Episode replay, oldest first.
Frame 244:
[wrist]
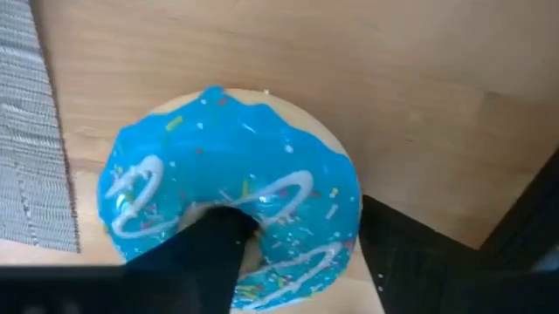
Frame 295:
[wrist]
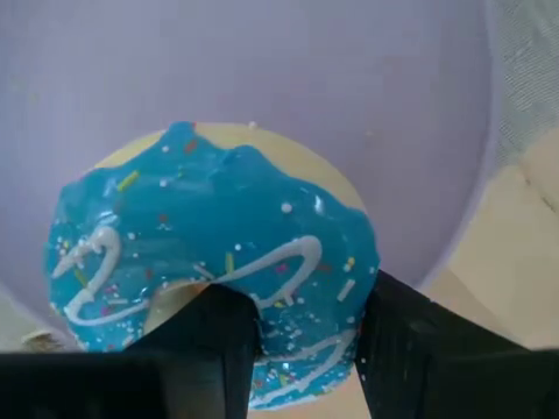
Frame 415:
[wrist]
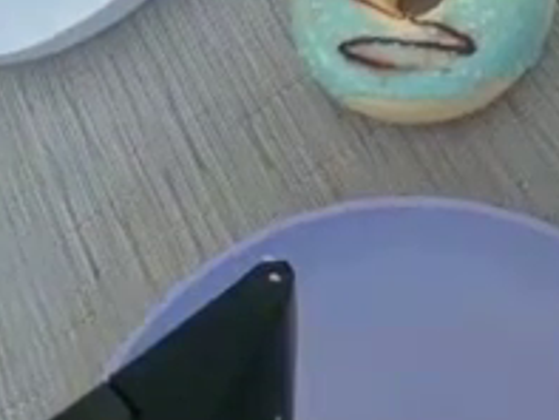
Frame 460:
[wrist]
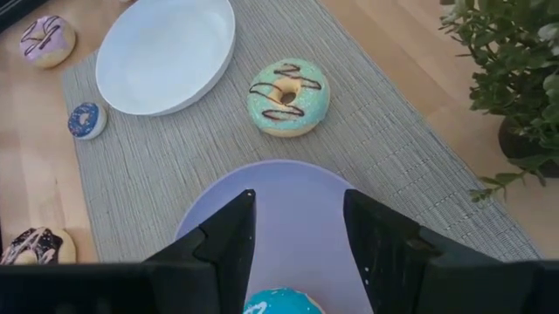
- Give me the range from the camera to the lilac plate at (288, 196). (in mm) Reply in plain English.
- Estimated at 269 millimeters.
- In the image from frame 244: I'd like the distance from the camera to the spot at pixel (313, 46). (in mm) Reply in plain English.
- Estimated at 85 millimeters.
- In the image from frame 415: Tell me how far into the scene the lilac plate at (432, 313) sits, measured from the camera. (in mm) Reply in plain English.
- Close to 269 millimeters.
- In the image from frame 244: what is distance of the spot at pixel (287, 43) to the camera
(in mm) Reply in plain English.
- Approximately 85 millimeters.
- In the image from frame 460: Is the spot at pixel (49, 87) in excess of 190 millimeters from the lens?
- Yep.
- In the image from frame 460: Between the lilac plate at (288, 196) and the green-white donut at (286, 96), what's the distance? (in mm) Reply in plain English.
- It comes to 100 millimeters.
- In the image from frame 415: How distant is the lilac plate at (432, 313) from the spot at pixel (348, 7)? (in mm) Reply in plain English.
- Best guess: 97 millimeters.
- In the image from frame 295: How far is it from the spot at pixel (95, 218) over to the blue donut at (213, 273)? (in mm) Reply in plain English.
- approx 26 millimeters
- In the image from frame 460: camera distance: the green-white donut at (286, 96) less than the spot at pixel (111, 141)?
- Yep.
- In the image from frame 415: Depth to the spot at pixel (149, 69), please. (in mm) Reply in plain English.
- Estimated at 341 millimeters.
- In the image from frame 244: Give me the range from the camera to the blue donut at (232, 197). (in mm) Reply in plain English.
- Around 75 millimeters.
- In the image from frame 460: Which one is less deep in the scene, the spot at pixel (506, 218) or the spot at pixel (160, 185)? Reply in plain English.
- The spot at pixel (506, 218) is the nearer one.
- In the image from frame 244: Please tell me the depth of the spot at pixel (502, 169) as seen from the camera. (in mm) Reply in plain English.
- Roughly 100 millimeters.
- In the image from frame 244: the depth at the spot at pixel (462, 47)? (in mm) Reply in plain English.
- I'd say 82 millimeters.
